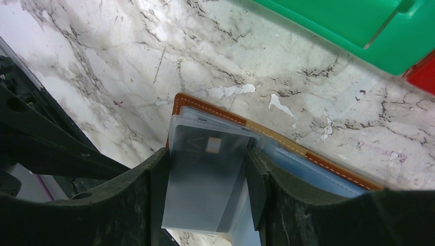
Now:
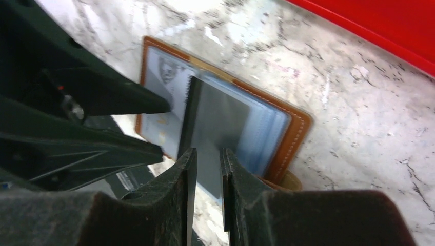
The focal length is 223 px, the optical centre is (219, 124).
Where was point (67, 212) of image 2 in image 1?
on the gripper
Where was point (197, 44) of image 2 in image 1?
[258, 112]
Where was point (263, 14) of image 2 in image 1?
[359, 90]
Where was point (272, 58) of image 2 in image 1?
[368, 138]
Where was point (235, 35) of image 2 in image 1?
[315, 108]
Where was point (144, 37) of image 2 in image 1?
[177, 94]
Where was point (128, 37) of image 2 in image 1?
[151, 92]
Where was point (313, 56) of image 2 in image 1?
[429, 143]
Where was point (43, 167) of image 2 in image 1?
out of view
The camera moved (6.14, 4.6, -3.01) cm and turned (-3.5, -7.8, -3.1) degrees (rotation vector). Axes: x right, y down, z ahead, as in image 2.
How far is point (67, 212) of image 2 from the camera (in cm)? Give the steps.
Match in image 1: it moves with the camera, so can't triangulate
Depth by eye ~ 3.2 cm
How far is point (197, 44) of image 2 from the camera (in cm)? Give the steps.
Match in image 1: (258, 112)
Lens distortion: small
Corrected for the turn = (258, 112) rotated by (3.5, 7.8, 3.1) degrees = (292, 101)
Shift in x = 292 - 197 = 95 px
Pixels from centre = 292 - 219 = 73 px
Depth = (focal length * move right - pixels from centre * move ahead) / shift = (223 * 6.14 - 73 * (-3.01)) / 95 = (1369.22 - (-219.73)) / 95 = 1588.95 / 95 = 16.7 cm
